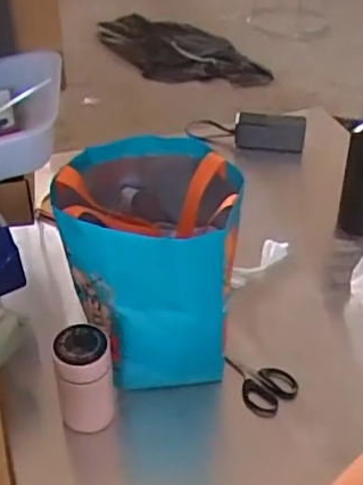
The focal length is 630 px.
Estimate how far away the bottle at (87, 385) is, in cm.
71.7
